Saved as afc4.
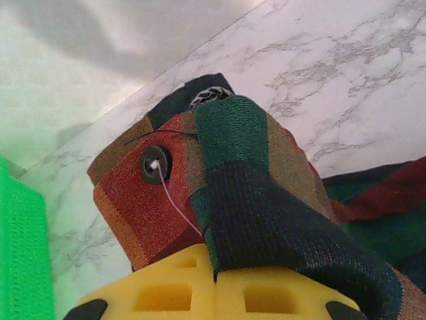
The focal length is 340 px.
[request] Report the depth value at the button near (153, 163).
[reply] About 0.104 m.
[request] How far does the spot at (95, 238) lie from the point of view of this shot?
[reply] About 0.484 m.
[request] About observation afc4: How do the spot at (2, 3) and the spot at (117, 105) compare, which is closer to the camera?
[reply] The spot at (2, 3).
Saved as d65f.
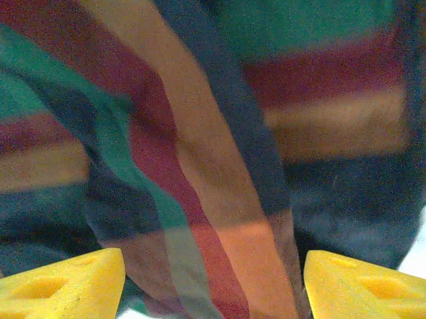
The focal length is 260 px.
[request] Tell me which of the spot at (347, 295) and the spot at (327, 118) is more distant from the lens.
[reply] The spot at (327, 118).
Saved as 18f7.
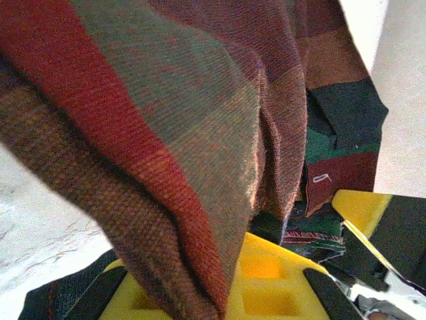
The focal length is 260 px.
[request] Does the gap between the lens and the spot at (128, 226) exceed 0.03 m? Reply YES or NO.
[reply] YES.
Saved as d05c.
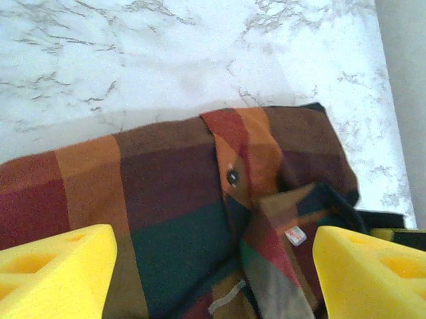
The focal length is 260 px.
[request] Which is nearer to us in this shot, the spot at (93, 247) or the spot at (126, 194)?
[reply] The spot at (93, 247).
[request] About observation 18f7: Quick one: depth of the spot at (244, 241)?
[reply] About 0.078 m.
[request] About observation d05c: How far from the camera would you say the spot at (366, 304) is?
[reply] About 0.064 m.
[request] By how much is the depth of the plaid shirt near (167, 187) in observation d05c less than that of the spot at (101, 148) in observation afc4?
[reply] 0.362 m.
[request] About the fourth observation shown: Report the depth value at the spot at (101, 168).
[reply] About 0.160 m.
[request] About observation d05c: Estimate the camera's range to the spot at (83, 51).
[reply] About 0.185 m.
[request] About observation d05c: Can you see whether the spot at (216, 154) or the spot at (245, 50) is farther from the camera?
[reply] The spot at (245, 50).
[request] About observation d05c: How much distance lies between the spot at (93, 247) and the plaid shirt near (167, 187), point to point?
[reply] About 0.104 m.
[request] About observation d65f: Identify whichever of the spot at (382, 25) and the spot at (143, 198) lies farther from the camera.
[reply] The spot at (143, 198).
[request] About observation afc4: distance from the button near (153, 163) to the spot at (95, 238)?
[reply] About 0.423 m.
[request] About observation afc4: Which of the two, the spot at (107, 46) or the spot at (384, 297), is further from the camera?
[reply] The spot at (107, 46).
